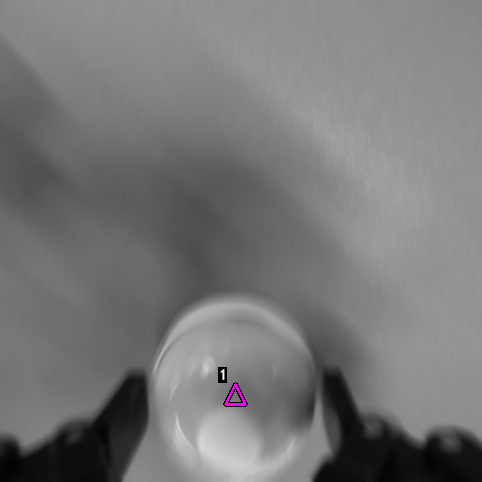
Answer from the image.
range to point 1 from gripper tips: 4.8 cm
